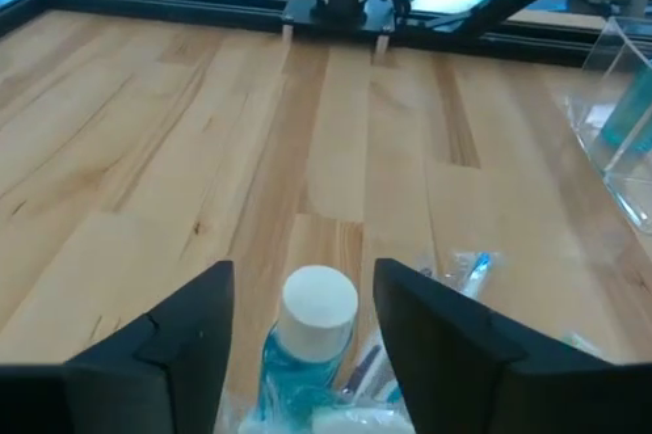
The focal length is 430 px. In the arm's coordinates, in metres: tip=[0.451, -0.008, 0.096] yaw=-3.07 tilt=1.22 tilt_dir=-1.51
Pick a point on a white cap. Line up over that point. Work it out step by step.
White cap: pixel (318, 308)
Where the gripper would land: (302, 324)
Error right in the image ≈ 0.004 m
Error up in the image ≈ 0.003 m
Image right, in the arm's axes = (cos(yaw), sin(yaw)) = (cos(-3.07), sin(-3.07)) = (-0.997, -0.072)
Image up, in the arm's axes = (-sin(yaw), cos(yaw)) = (0.072, -0.997)
Move = error right × image right + error up × image up = 0.004 × (-0.997, -0.072) + 0.003 × (0.072, -0.997) = (-0.004, -0.003) m
Goal = tip + move = (0.451, -0.008) + (-0.004, -0.003) = (0.447, -0.011) m
Distance to move = √((-0.004)² + (-0.003)²) = 0.005 m
Lined up to begin with (within 0.02 m)? 0.005 < 0.02, so yes
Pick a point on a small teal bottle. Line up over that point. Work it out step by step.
Small teal bottle: pixel (310, 335)
Where the gripper would land: (302, 324)
Error right in the image ≈ 0.002 m
Error up in the image ≈ -0.002 m
Image right, in the arm's axes = (cos(yaw), sin(yaw)) = (cos(-3.07), sin(-3.07)) = (-0.997, -0.072)
Image up, in the arm's axes = (-sin(yaw), cos(yaw)) = (0.072, -0.997)
Move = error right × image right + error up × image up = 0.002 × (-0.997, -0.072) + (-0.002) × (0.072, -0.997) = (-0.002, 0.002) m
Goal = tip + move = (0.451, -0.008) + (-0.002, 0.002) = (0.449, -0.006) m
Distance to move = √((-0.002)² + 0.002²) = 0.003 m
Lined up to begin with (within 0.02 m)? 0.003 < 0.02, so yes
